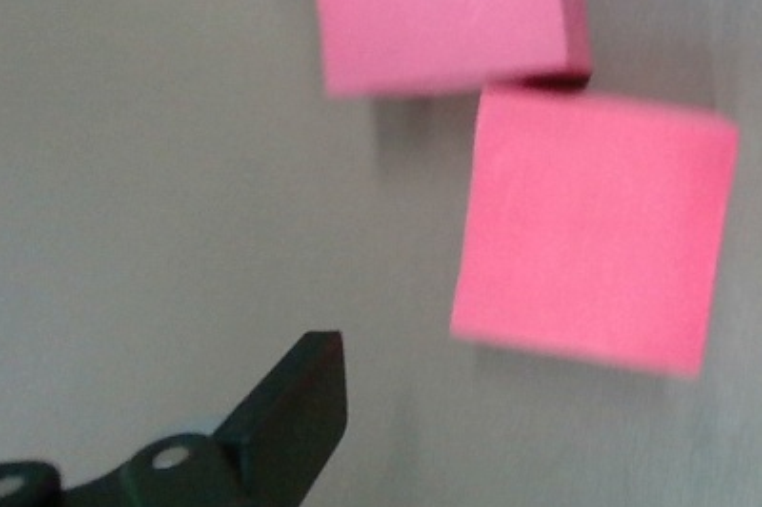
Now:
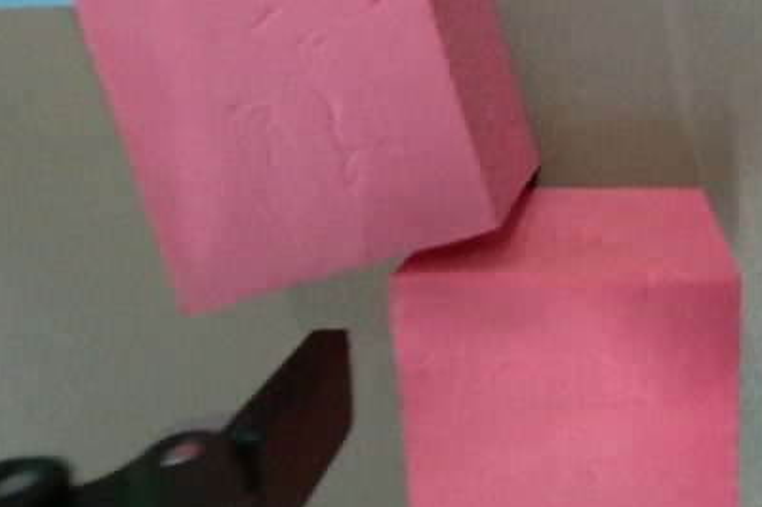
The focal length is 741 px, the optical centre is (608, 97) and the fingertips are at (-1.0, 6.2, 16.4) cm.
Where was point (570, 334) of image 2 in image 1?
[606, 159]
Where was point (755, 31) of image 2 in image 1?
out of view
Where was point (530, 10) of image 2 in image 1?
out of view
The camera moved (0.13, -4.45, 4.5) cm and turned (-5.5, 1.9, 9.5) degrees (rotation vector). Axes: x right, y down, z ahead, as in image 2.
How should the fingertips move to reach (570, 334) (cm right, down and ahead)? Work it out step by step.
In image 1: (606, 159)
Lens distortion: small
Corrected for the turn = (606, 159) rotated by (5.5, -1.9, -9.5) degrees = (586, 90)
Shift in y = 90 - 334 = -244 px
Pixels from centre = 90 - 97 = -7 px
Depth = (focal length * move down - pixels from centre * move ahead) / shift = (741 * (-4.45) - (-7) * 4.5) / (-244) = (-3297.45 - (-31.5)) / (-244) = -3265.95 / (-244) = 13.4 cm
Right of the camera = (x - centre x) * depth / focal length = (570 - 608) * 13.4 / 741 = -0.7 cm
Down from the camera = (y - centre y) * depth / focal length = (334 - 97) * 13.4 / 741 = 4.3 cm
From the fingertips = (right, down, depth) - fingertips = (-0.7, 4.3, 13.4) - (-1.0, 6.2, 16.4) = (0.3, -1.9, -3.0) cm
Between the fingers? no
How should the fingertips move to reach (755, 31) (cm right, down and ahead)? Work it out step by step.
In image 1: out of view, so can't triangulate
Estimated depth ≈ 18.1 cm
Right of the camera = (x - centre x) * depth / focal length = (755 - 608) * 18.1 / 741 = 3.6 cm
Down from the camera = (y - centre y) * depth / focal length = (31 - 97) * 18.1 / 741 = -1.6 cm
From the fingertips = (right, down, depth) - fingertips = (3.6, -1.6, 18.1) - (-1.0, 6.2, 16.4) = (4.6, -7.8, 1.7) cm
Between the fingers? no
